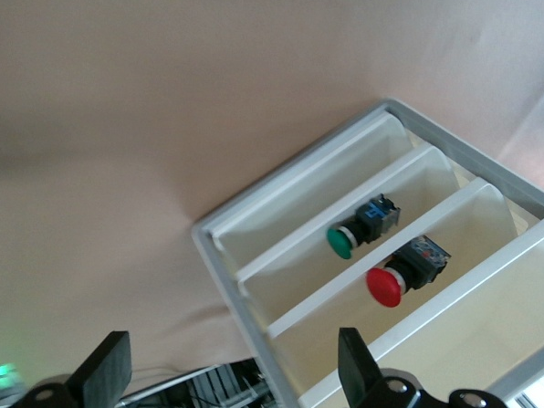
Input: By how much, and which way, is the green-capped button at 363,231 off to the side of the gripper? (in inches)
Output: 4.8 inches to the right
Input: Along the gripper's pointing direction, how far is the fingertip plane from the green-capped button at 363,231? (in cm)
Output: 21.5 centimeters
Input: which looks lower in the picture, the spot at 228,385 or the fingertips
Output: the spot at 228,385
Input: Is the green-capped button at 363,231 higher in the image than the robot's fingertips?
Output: yes
